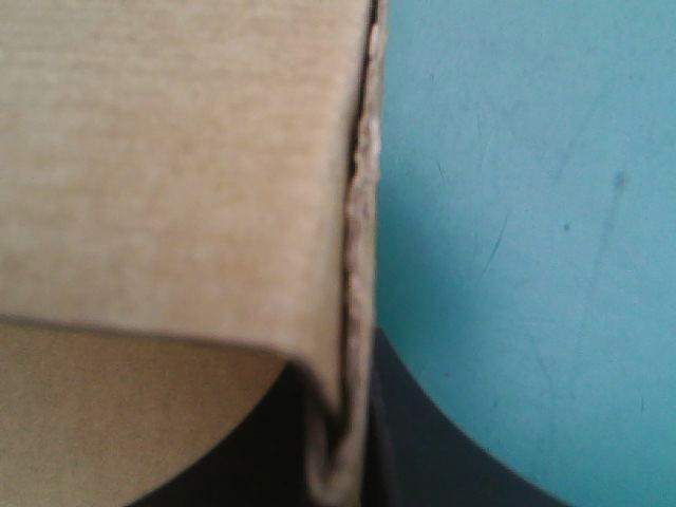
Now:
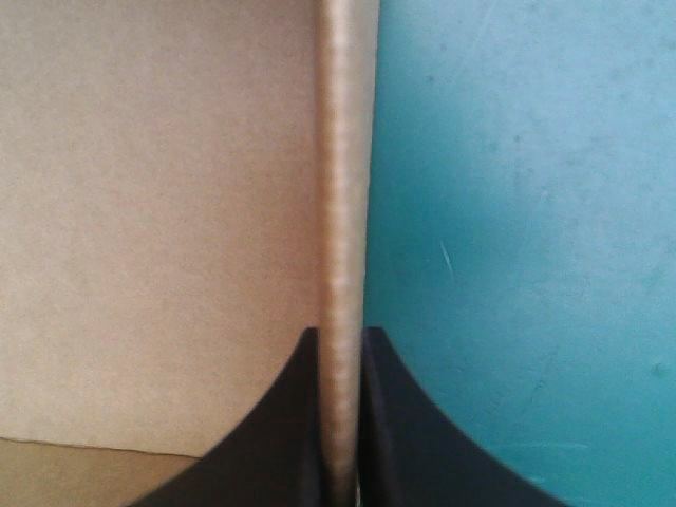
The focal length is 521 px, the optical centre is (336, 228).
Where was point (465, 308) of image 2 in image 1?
[453, 197]
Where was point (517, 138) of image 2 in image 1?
[477, 99]
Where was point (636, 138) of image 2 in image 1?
[538, 97]
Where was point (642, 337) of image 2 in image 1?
[556, 208]
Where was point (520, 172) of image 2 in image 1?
[479, 117]
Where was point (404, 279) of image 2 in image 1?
[417, 181]
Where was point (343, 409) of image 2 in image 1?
moved
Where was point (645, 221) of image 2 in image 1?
[549, 140]
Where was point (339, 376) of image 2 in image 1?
moved
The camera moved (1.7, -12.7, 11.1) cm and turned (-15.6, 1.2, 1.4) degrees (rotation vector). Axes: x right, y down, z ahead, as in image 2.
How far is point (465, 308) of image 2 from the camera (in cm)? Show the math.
In image 1: (453, 197)
Lens distortion: small
Corrected for the turn = (453, 197) rotated by (15.6, -1.2, -1.4) degrees = (445, 46)
Disparity in y = 46 - 308 = -262 px
Pixels from centre = 46 - 228 = -182 px
Depth = (focal length * move down - pixels from centre * move ahead) / disparity = (521 * (-12.7) - (-182) * 11.1) / (-262) = (-6616.7 - (-2020.2)) / (-262) = -4596.5 / (-262) = 17.5 cm
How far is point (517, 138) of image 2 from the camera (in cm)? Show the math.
In image 1: (477, 99)
Lens distortion: small
Corrected for the turn = (477, 99) rotated by (15.6, -1.2, -1.4) degrees = (475, -69)
Disparity in y = -69 - 138 = -207 px
Pixels from centre = -69 - 228 = -297 px
Depth = (focal length * move down - pixels from centre * move ahead) / disparity = (521 * (-12.7) - (-297) * 11.1) / (-207) = (-6616.7 - (-3296.7)) / (-207) = -3320 / (-207) = 16.0 cm
